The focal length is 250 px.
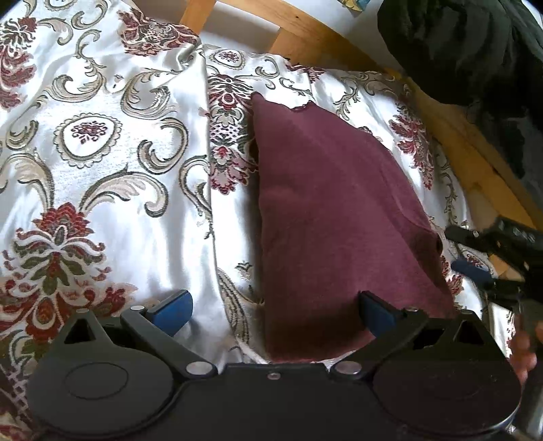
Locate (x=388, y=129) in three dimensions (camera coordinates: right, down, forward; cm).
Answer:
(19.2, -17.8, 37.4)

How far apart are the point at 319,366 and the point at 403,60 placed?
0.458 m

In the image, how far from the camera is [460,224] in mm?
365

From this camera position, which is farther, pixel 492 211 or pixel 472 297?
pixel 492 211

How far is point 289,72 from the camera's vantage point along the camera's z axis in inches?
15.50

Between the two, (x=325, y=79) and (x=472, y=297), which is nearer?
(x=472, y=297)

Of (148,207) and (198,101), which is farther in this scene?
(198,101)

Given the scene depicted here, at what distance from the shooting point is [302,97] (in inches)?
13.47

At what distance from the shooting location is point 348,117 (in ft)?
1.226

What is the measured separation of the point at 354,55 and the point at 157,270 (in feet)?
1.925

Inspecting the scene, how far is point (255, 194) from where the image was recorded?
9.36 inches

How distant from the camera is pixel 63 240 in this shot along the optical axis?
120 millimetres

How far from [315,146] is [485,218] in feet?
1.469

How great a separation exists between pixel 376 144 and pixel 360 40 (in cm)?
43.8

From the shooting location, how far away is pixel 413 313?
91 millimetres

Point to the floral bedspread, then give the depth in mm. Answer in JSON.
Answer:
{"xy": [102, 170], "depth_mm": 159}

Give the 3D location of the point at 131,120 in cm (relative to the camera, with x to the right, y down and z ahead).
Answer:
(-13.6, -10.8, 19.5)

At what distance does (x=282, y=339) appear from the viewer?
0.151 metres
